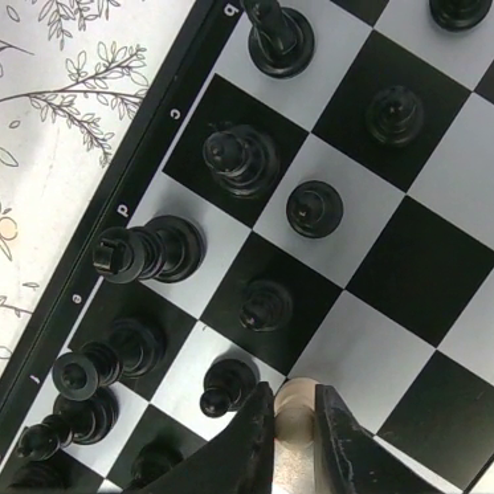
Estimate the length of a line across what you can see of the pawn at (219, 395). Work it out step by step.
Real size ≈ 1.9 cm
Edges: (207, 416), (242, 361)
Size in the image = √((242 - 207)² + (416 - 361)²) = 65 px
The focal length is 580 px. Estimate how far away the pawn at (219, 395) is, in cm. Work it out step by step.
Depth = focal length × real size / size in the image = 580 × 1.9 / 65 = 17.0 cm
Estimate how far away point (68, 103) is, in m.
0.18
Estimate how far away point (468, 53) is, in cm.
15.0
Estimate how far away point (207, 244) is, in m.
0.17
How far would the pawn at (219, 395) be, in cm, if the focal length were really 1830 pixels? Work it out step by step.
Depth = focal length × real size / size in the image = 1830 × 1.9 / 65 = 53.5 cm
